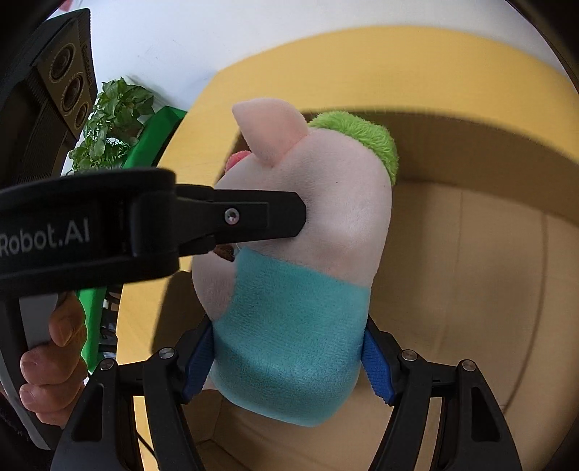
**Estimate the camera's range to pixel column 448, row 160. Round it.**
5 inches

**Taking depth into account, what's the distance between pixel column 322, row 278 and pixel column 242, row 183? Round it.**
2 inches

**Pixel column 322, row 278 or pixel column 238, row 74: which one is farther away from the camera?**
pixel column 238, row 74

